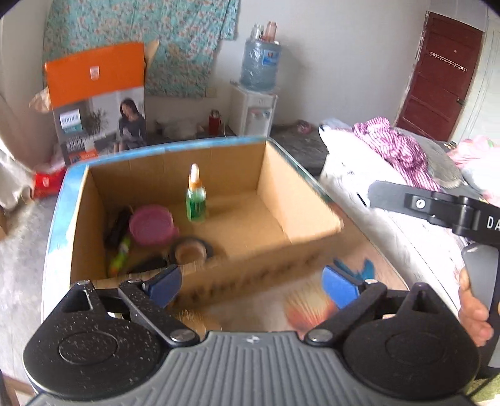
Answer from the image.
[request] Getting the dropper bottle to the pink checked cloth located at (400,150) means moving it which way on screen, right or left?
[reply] right
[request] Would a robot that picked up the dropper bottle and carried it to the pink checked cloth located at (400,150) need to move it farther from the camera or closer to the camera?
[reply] farther
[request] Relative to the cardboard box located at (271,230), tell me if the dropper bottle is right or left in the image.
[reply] left
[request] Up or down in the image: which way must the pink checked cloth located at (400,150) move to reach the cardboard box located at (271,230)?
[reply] down
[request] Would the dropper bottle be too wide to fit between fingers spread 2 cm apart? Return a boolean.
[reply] true
